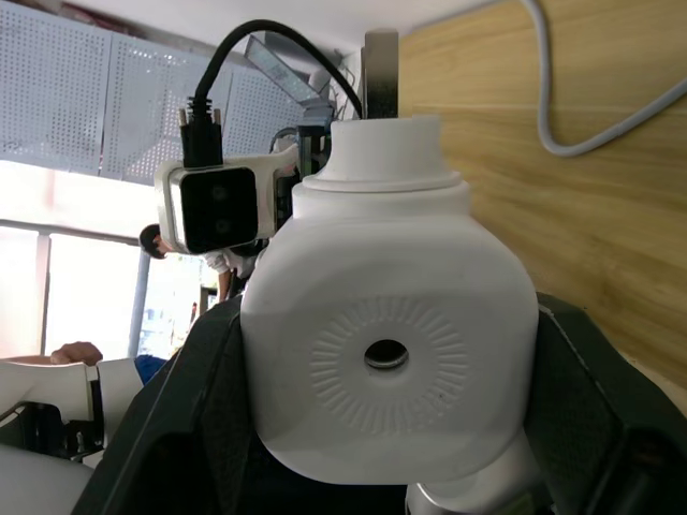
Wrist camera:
**Question:** Checking: how far is the white heater at <386, 355> from my camera right now?
(A) 84 millimeters
(B) 231 millimeters
(C) 50 millimeters
(D) 139 millimeters
**Answer:** A

**Question:** What's the depth to the surface at <381, 274>?
(A) 159 millimeters
(B) 74 millimeters
(C) 341 millimeters
(D) 732 millimeters
**Answer:** B

**Question:** How far is the surface at <254, 365> from me, looking through this camera?
(A) 80 millimeters
(B) 205 millimeters
(C) 128 millimeters
**Answer:** A

**Question:** Which is further into the scene, the surface at <23, 27> or the surface at <610, 115>?
(A) the surface at <23, 27>
(B) the surface at <610, 115>
**Answer:** A

